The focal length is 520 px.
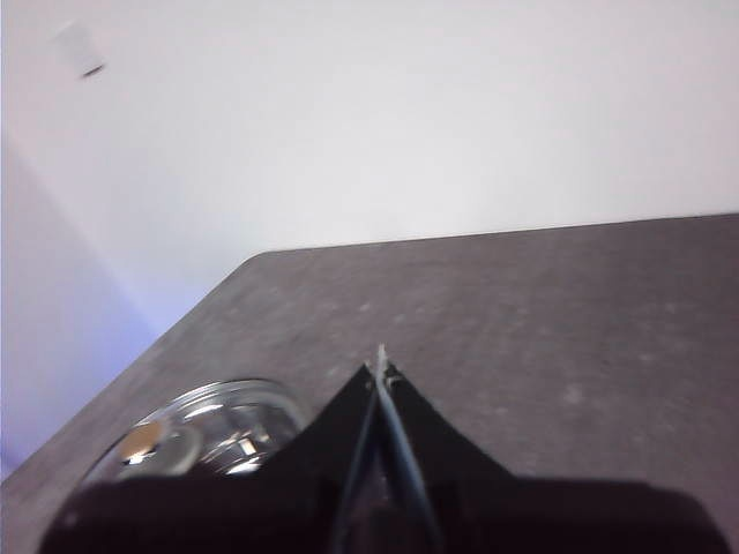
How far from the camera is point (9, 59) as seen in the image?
1.156 m

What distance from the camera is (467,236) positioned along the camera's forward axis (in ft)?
2.951

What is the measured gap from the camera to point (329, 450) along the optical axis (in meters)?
0.086

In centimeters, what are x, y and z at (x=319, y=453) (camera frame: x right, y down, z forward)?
(-1.0, 2.9, 8.5)

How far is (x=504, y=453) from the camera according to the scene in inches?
19.96

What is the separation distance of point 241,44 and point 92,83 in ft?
1.374

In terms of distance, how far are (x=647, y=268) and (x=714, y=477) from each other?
0.300 m

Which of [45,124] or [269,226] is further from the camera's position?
[45,124]

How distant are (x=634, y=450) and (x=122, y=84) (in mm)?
1094

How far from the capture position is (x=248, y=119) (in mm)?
975

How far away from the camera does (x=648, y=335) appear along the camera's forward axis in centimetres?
56.2

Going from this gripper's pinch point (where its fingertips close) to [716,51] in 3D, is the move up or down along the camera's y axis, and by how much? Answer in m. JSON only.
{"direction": "up", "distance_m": 0.284}

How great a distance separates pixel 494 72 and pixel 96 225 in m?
1.178

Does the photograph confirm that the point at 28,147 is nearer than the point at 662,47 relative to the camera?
No

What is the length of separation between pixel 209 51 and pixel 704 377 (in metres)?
0.891

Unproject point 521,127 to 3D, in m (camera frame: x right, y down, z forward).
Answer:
(0.207, -0.215, 0.757)

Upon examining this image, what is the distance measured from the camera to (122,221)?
1355 mm

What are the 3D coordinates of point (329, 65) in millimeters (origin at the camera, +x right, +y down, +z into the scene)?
(-79, -339, 839)

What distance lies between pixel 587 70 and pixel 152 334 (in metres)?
1.449

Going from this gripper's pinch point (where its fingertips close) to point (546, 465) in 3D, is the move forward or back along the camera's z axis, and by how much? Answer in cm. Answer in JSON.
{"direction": "forward", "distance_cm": 34.6}

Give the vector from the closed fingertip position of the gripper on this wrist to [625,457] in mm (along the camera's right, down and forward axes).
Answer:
(216, 134, 325)

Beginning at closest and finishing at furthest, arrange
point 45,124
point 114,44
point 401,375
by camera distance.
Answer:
point 401,375
point 114,44
point 45,124

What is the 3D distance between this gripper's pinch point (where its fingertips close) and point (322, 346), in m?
0.648

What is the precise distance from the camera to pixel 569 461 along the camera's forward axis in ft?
1.556

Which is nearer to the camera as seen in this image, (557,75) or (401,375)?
(401,375)

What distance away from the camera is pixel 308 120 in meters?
0.917

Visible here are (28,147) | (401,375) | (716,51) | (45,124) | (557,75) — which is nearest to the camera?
(401,375)
